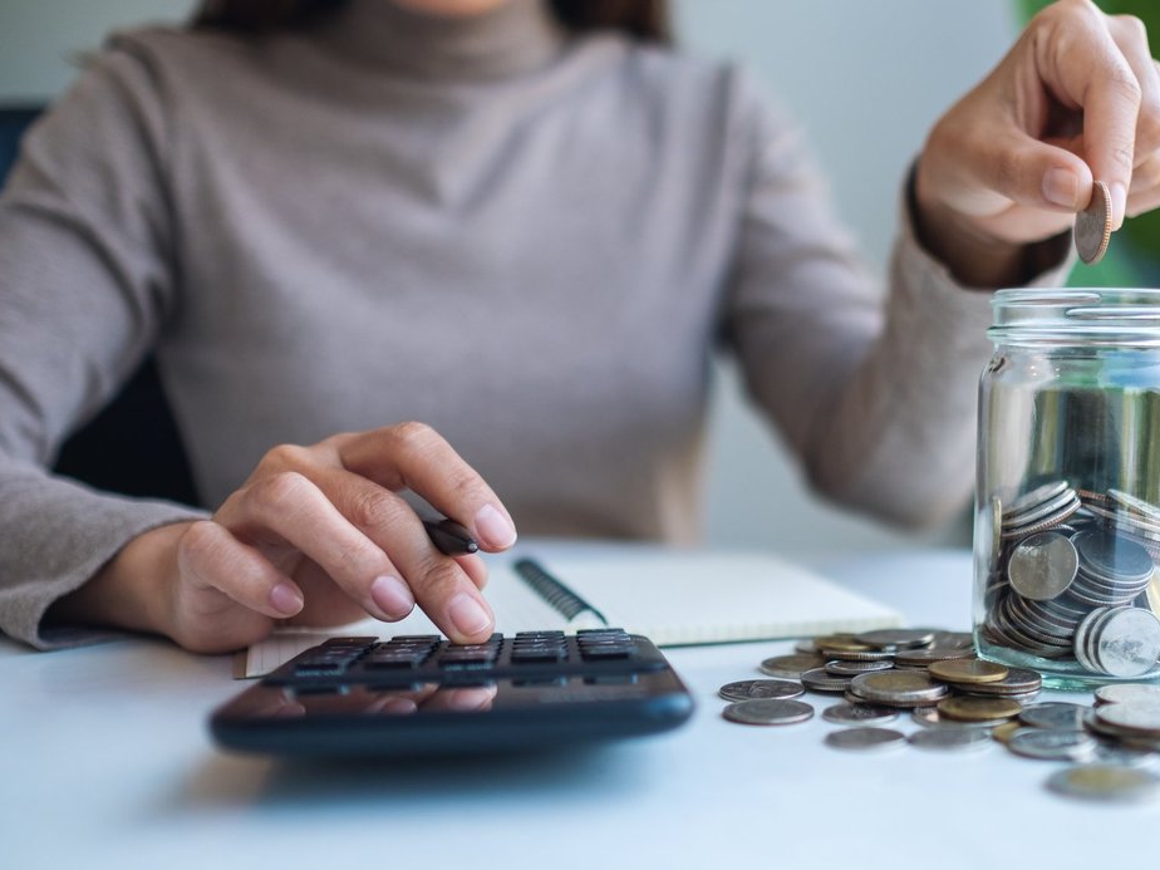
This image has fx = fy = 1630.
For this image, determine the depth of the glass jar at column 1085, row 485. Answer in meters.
0.519 meters.

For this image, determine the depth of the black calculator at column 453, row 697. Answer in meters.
0.442 meters.

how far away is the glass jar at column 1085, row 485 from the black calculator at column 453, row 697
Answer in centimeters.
21.1 centimeters.

